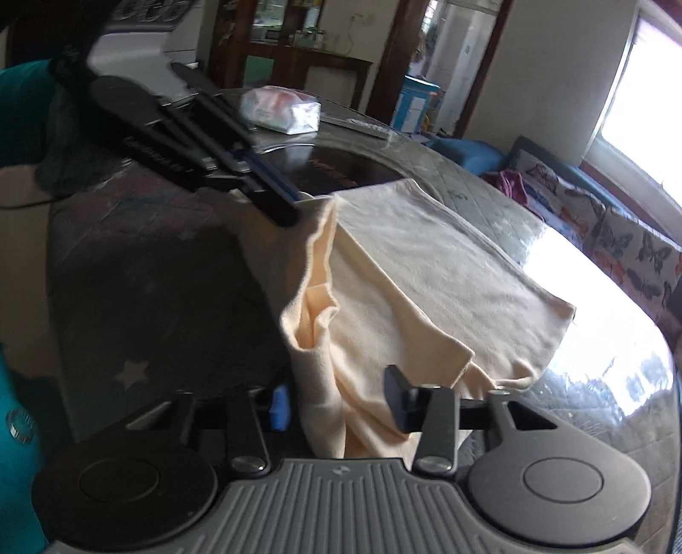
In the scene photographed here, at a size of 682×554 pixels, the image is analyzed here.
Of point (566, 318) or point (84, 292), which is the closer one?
point (84, 292)

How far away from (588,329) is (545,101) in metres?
1.87

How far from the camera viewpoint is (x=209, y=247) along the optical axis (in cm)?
23.9

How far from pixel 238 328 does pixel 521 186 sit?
157.8cm

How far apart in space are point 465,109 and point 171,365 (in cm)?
224.4

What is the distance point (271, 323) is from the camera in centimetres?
20.3

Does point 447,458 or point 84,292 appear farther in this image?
point 84,292

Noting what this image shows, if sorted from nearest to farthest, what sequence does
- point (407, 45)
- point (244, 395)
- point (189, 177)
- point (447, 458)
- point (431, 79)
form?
point (447, 458) < point (244, 395) < point (189, 177) < point (407, 45) < point (431, 79)

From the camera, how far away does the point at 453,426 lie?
0.232ft

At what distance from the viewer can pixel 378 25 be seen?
71.86 inches

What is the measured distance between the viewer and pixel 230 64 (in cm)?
294.9

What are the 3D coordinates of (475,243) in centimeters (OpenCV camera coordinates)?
(15.8, -6.1, 34.4)

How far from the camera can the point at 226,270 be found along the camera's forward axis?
227 mm

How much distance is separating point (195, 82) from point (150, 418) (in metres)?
0.21

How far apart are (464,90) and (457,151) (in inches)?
131.40

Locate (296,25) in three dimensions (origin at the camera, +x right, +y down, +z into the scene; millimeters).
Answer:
(-475, -2929, 2486)

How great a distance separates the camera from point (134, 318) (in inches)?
6.95

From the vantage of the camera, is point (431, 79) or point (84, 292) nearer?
point (84, 292)

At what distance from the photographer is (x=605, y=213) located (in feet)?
3.97

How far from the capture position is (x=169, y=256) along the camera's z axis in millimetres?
223

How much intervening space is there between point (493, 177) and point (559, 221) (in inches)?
16.46

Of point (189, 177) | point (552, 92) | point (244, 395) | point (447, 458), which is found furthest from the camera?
point (552, 92)

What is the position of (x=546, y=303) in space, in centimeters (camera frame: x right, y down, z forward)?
(22.6, 0.9, 29.6)
